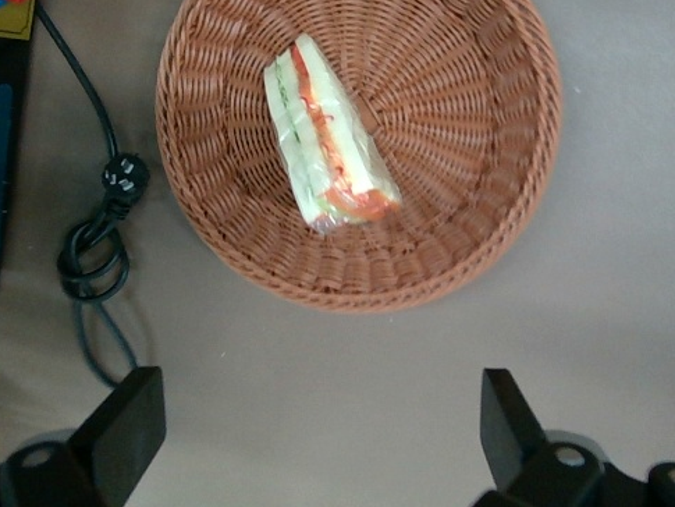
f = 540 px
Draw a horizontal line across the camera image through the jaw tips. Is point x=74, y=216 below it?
no
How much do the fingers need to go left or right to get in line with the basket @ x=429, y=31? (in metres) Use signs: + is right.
0.06
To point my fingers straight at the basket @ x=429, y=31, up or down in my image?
up
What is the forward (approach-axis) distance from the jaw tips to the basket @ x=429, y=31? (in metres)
0.27
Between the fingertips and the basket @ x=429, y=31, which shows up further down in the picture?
the fingertips
